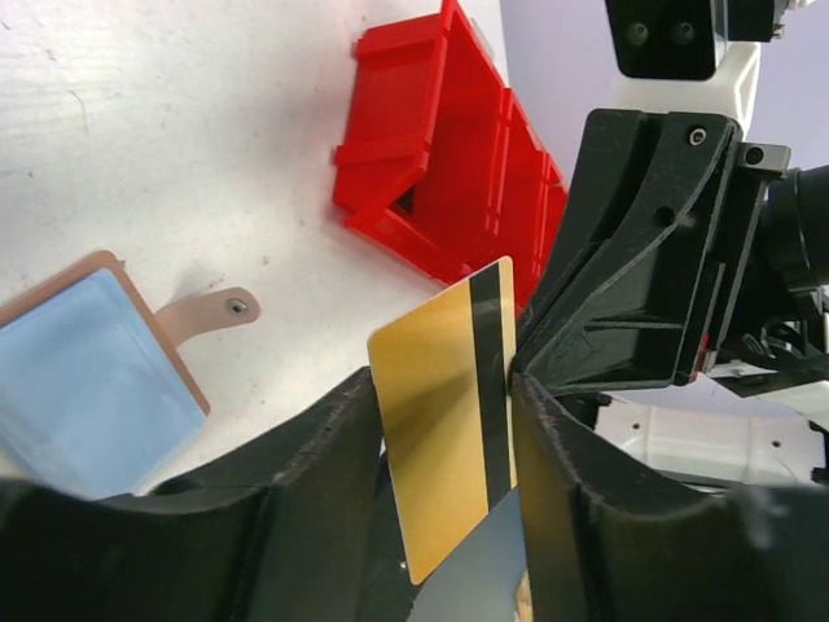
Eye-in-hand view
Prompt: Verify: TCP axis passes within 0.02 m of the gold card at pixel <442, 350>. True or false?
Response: true

